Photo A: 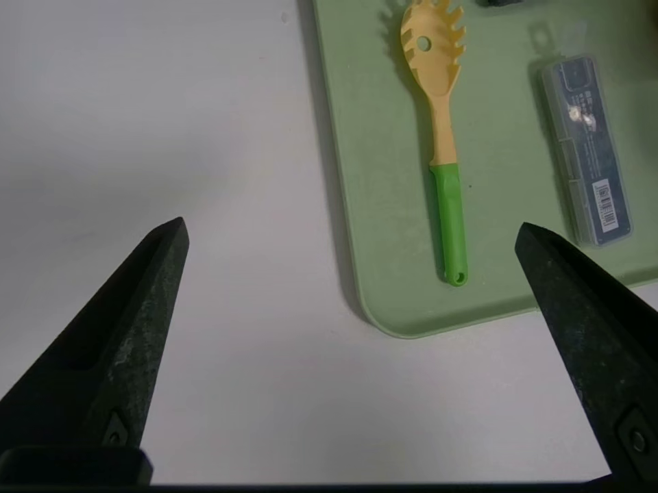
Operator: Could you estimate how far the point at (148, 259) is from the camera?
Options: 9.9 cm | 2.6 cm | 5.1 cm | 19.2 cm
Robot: 9.9 cm
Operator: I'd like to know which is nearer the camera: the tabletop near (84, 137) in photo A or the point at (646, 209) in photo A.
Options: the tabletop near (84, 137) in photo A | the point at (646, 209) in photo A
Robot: the tabletop near (84, 137) in photo A
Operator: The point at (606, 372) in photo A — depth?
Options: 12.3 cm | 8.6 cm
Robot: 8.6 cm
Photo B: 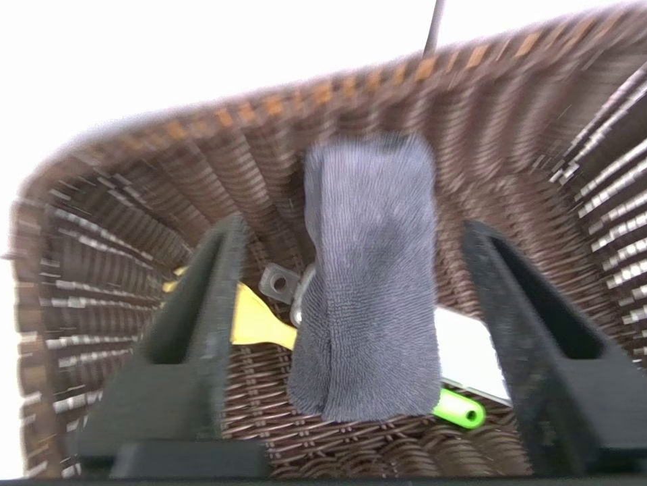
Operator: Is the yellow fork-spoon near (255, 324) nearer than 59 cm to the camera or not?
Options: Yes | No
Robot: Yes
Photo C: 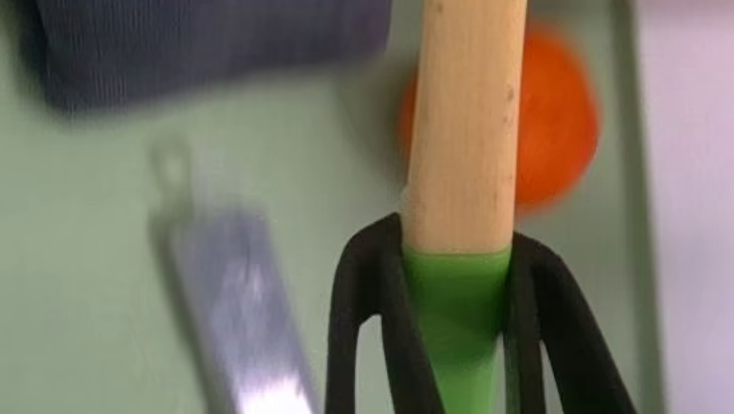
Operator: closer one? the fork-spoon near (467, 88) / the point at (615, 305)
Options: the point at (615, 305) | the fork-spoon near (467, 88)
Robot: the fork-spoon near (467, 88)
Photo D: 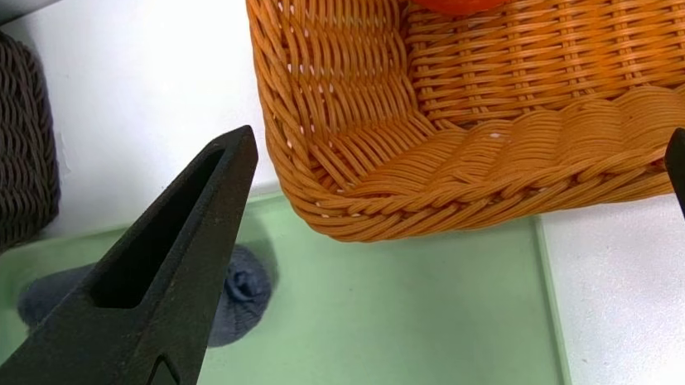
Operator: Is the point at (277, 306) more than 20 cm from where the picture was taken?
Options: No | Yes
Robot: Yes
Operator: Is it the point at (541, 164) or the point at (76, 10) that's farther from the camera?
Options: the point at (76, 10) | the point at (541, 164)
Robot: the point at (76, 10)
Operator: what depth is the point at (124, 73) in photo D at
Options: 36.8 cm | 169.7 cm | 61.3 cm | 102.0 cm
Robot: 36.8 cm
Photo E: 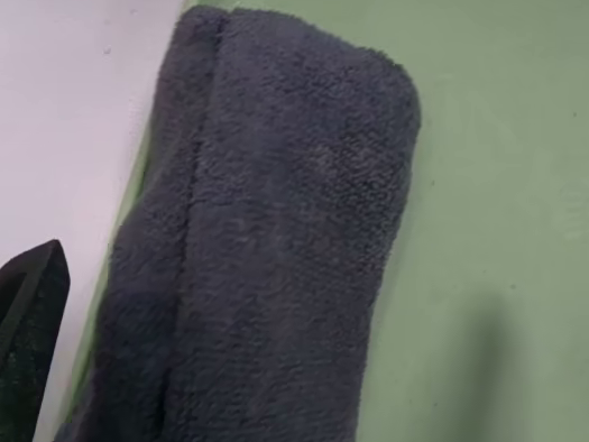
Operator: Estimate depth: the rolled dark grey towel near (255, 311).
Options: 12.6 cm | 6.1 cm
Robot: 12.6 cm
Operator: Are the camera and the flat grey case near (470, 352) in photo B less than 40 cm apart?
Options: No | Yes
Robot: Yes
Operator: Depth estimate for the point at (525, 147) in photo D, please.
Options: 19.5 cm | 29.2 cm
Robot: 19.5 cm
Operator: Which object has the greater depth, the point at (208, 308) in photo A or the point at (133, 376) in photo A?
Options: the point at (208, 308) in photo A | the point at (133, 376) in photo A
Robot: the point at (208, 308) in photo A
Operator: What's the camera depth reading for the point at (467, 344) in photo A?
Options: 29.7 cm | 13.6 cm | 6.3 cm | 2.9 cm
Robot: 29.7 cm
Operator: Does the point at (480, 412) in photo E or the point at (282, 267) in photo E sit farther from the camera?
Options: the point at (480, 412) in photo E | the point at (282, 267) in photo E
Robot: the point at (480, 412) in photo E
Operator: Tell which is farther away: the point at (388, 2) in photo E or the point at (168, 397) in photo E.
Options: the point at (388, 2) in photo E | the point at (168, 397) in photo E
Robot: the point at (388, 2) in photo E
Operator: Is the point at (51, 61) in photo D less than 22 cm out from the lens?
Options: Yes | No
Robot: No
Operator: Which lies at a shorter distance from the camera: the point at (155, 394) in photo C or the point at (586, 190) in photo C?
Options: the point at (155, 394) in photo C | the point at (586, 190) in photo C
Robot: the point at (155, 394) in photo C
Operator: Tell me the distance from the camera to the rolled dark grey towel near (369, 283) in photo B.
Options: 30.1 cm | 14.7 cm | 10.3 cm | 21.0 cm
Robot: 21.0 cm
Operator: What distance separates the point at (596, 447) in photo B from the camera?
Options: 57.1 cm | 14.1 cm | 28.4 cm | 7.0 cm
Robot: 7.0 cm
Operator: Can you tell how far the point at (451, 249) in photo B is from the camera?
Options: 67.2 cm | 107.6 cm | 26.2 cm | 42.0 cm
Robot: 26.2 cm
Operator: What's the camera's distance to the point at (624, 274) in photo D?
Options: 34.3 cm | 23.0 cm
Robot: 23.0 cm
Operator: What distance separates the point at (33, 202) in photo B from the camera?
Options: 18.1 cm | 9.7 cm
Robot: 18.1 cm
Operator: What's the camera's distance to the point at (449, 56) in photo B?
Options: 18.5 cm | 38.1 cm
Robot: 18.5 cm
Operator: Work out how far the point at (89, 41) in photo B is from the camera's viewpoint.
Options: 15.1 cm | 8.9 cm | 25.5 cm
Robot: 15.1 cm
